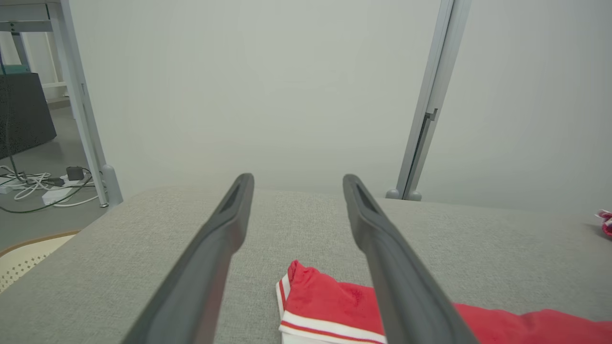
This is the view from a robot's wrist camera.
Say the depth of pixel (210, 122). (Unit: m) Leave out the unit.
0.727
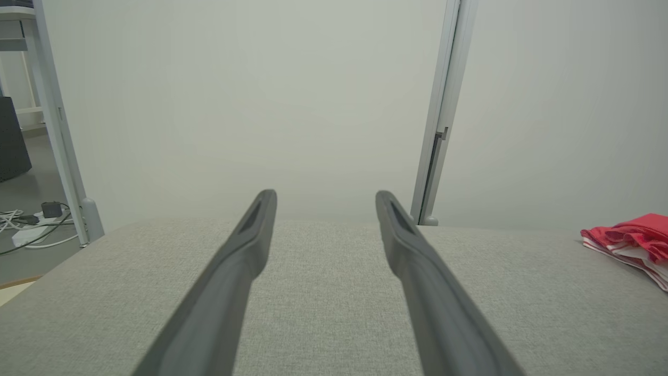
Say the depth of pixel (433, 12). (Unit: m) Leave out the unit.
0.585
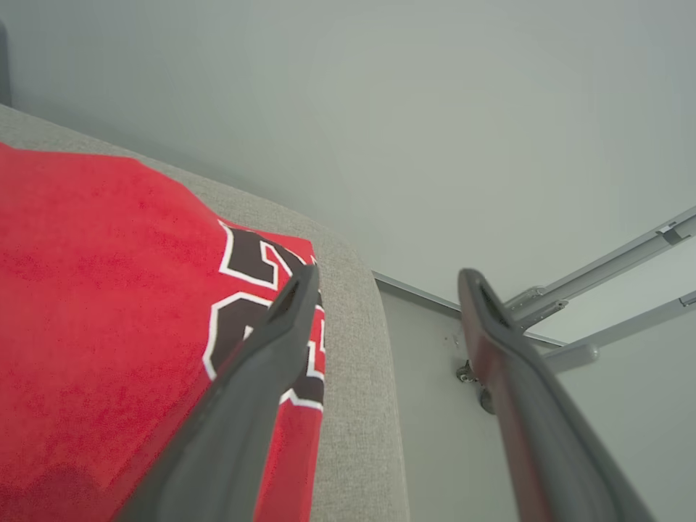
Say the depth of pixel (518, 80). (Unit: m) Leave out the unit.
0.449
